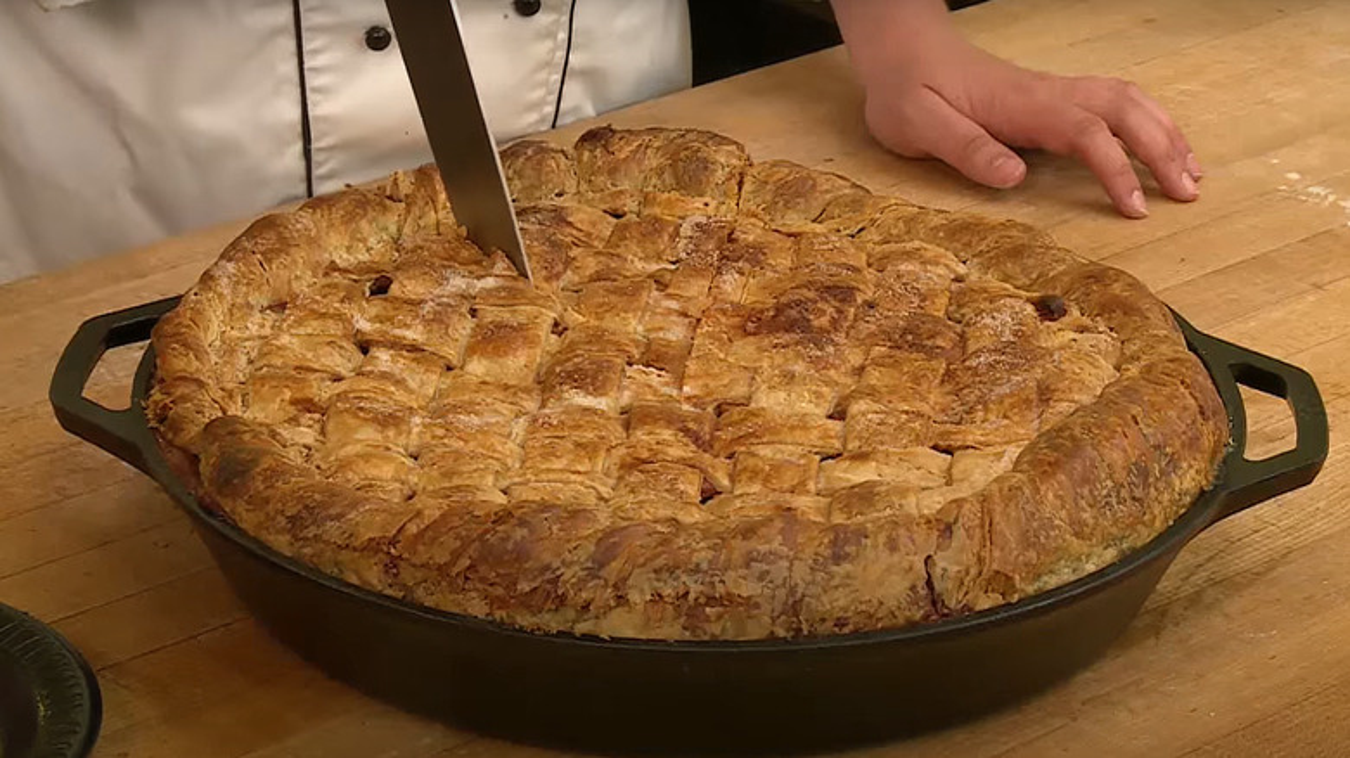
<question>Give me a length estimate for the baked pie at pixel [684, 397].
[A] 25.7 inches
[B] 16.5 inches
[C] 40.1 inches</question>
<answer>[B] 16.5 inches</answer>
